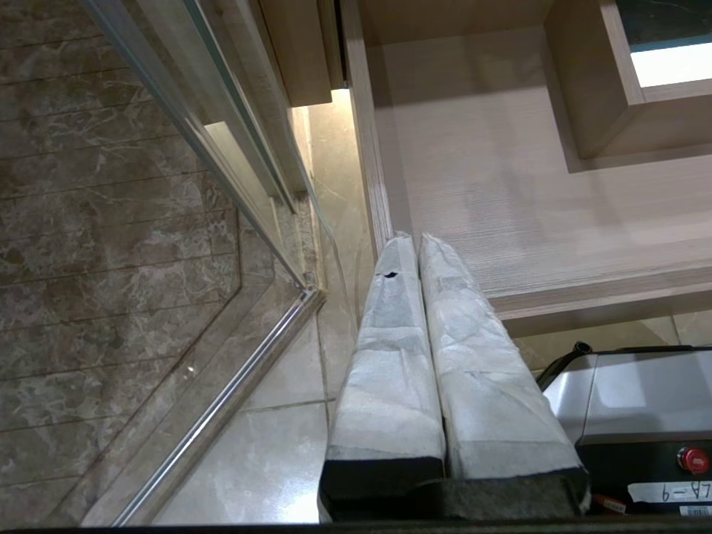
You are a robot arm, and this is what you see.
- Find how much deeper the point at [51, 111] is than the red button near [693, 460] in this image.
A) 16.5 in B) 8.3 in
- A
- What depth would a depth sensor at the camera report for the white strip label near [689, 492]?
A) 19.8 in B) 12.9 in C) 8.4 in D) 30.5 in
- A
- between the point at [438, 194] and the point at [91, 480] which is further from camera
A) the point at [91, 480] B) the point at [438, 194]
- A
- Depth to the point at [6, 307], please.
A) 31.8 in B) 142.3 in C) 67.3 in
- A
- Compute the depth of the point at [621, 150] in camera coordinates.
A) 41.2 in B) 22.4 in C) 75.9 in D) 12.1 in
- B
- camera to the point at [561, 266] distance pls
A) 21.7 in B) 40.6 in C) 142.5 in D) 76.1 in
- A
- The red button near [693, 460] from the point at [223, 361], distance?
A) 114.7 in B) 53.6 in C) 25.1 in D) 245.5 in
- C
